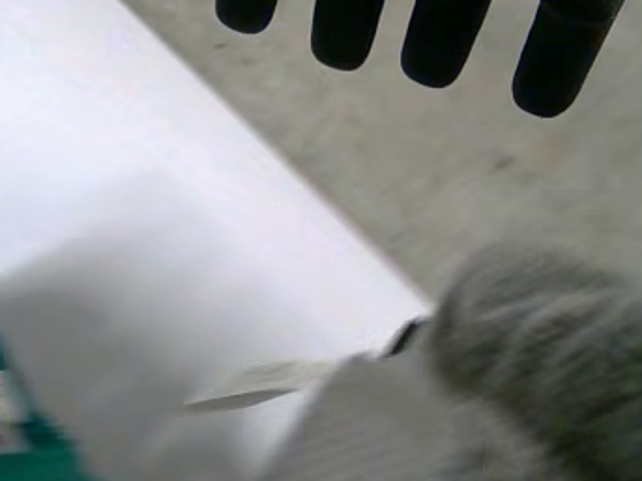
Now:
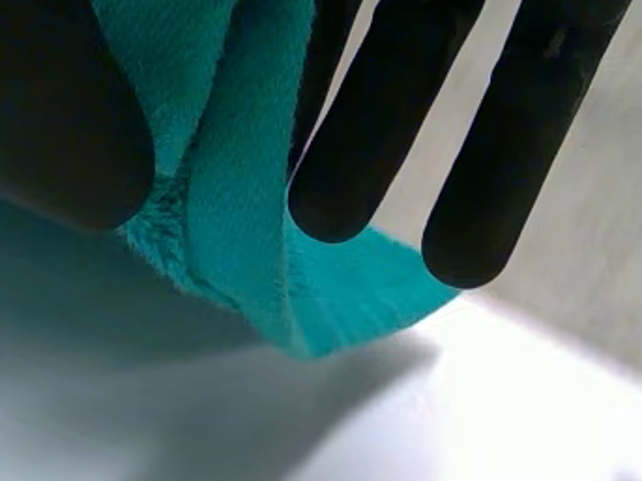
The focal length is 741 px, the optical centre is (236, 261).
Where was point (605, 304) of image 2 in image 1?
[415, 220]
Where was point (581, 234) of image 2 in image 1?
[413, 147]
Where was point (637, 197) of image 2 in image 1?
[474, 124]
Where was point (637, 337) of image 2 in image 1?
[433, 259]
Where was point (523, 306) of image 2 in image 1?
[341, 202]
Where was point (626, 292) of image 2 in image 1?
[436, 214]
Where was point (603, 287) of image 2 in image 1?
[418, 203]
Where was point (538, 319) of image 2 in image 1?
[351, 219]
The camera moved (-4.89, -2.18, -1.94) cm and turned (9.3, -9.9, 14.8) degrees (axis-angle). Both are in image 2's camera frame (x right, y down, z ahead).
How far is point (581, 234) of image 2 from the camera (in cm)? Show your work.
In image 1: (413, 147)
Lens distortion: small
Corrected for the turn = (413, 147) rotated by (-9.3, 9.9, -14.8) degrees = (528, 204)
Disparity in x = 528 - 581 = -53 px
Pixels from centre = 528 - 236 = 292 px
Depth = (focal length × move right - pixels from centre × move ahead) / disparity = (741 × (-4.89) - 292 × (-1.94)) / (-53) = (-3623.49 - (-566.48)) / (-53) = -3057.01 / (-53) = 57.7 cm
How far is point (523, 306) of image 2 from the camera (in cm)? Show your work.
In image 1: (341, 202)
Lens distortion: small
Corrected for the turn = (341, 202) rotated by (-9.3, 9.9, -14.8) degrees = (471, 279)
Disparity in x = 471 - 523 = -52 px
Pixels from centre = 471 - 236 = 235 px
Depth = (focal length × move right - pixels from centre × move ahead) / disparity = (741 × (-4.89) - 235 × (-1.94)) / (-52) = (-3623.49 - (-455.9)) / (-52) = -3167.59 / (-52) = 60.9 cm
